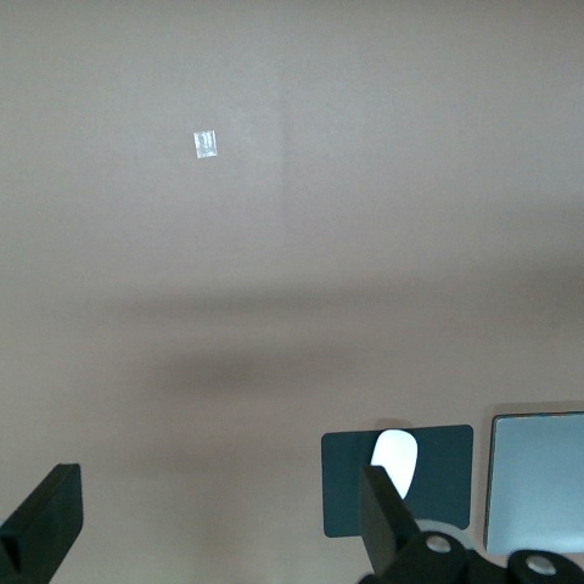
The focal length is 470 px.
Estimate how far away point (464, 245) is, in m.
0.58
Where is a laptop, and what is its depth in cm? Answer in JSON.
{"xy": [565, 481], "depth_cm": 64.2}
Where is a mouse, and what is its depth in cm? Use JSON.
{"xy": [394, 461], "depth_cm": 63.1}
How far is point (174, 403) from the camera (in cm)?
62.6
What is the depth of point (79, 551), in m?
0.67
